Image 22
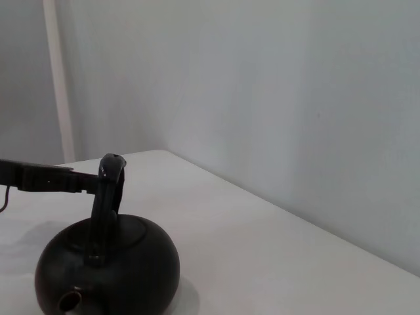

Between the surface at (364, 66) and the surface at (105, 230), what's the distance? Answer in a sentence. Between the surface at (364, 66) and the surface at (105, 230), the distance is 33.4 cm.
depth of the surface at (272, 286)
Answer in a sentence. In this image, the depth of the surface at (272, 286) is roughly 42.5 cm.
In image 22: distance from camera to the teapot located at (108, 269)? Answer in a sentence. The distance from the camera to the teapot located at (108, 269) is 32.6 cm.
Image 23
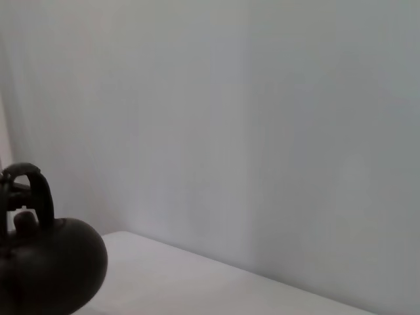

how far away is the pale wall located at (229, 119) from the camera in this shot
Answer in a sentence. In camera coordinates, the pale wall located at (229, 119) has a depth of 60.9 cm.
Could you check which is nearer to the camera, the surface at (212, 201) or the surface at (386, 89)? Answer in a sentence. Of the two, the surface at (212, 201) and the surface at (386, 89), the one nearest the camera is the surface at (386, 89).
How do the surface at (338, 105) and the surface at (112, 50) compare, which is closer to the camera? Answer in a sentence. Between the surface at (338, 105) and the surface at (112, 50), the one more in the foreground is the surface at (338, 105).
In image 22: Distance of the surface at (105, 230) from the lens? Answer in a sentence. The camera is separated from the surface at (105, 230) by 33.7 cm.
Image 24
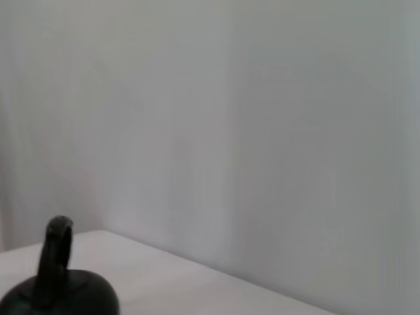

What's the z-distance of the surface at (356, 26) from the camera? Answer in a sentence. The surface at (356, 26) appears at a camera distance of 44.4 cm.
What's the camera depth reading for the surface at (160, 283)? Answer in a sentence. The camera's distance to the surface at (160, 283) comes out to 60.7 cm.
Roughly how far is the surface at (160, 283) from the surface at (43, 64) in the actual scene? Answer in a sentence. distance from the surface at (160, 283) to the surface at (43, 64) is roughly 64.6 cm
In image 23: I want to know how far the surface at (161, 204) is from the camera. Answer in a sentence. Relative to the camera, the surface at (161, 204) sits at a depth of 77.7 cm.
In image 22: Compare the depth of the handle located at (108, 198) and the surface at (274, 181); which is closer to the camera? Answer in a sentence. Of the surface at (274, 181) and the handle located at (108, 198), the one nearer the lens is the handle located at (108, 198).
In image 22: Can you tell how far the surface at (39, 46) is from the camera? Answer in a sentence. The surface at (39, 46) has a depth from the camera of 153.0 cm.
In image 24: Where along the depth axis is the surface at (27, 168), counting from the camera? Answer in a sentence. Measured from the camera, the surface at (27, 168) is 114.1 cm away.
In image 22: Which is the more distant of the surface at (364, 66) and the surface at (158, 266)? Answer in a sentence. In terms of distance to the camera, between the surface at (364, 66) and the surface at (158, 266) the larger belongs to the surface at (364, 66).
